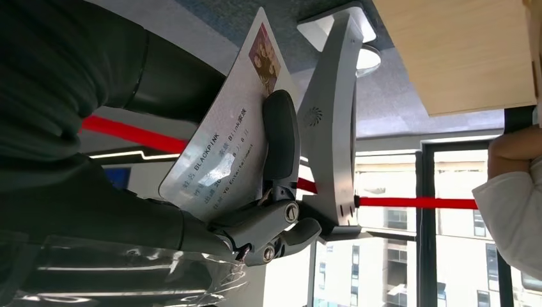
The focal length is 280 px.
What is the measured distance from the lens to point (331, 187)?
1.11 meters

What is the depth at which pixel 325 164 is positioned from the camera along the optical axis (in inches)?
44.83

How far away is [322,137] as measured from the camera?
1165 mm

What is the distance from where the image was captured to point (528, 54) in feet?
1.01

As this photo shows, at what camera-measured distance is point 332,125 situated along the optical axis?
1.16 m

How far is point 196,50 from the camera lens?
1.68 m

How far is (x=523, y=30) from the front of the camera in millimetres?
274
